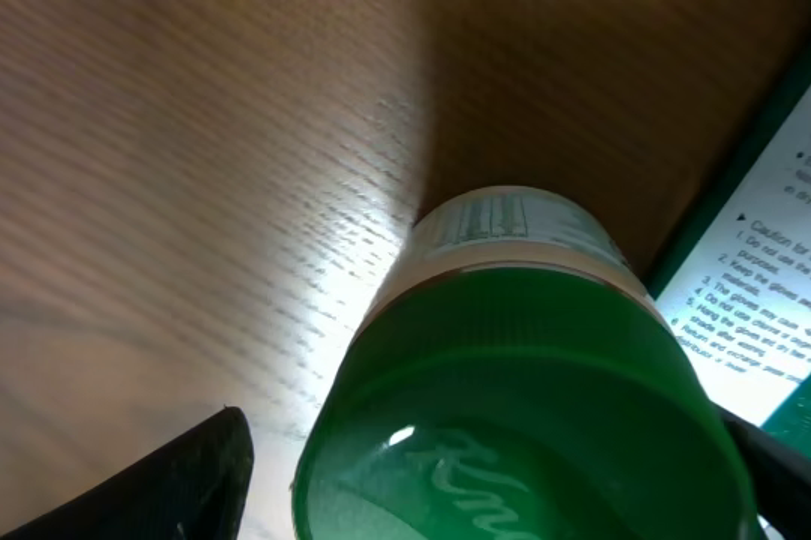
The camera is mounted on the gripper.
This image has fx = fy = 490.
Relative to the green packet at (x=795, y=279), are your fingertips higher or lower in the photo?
In the photo, the fingertips appear lower than the green packet at (x=795, y=279).
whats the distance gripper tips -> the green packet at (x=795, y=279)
93 mm in a straight line.
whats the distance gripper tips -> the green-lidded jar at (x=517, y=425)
40 mm in a straight line.
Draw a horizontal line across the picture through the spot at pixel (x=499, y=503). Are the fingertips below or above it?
The fingertips appear above the spot at pixel (x=499, y=503) in the picture.
